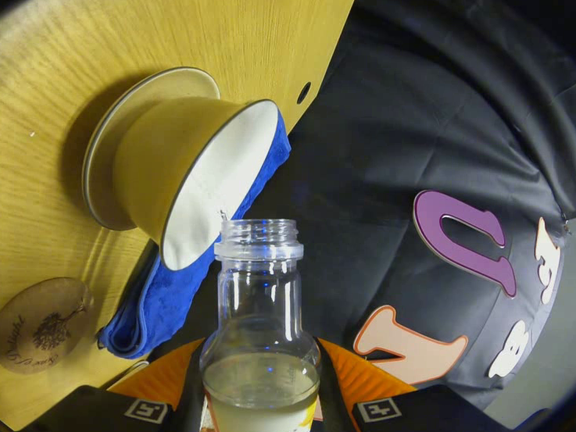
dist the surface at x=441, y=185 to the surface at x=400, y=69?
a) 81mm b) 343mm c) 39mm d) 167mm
b) 343mm
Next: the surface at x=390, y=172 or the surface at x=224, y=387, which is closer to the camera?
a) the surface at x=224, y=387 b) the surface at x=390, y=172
a) the surface at x=224, y=387
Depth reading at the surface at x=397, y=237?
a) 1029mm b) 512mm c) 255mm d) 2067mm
b) 512mm
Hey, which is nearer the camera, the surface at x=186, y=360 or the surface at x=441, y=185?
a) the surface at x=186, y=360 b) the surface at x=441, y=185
a) the surface at x=186, y=360
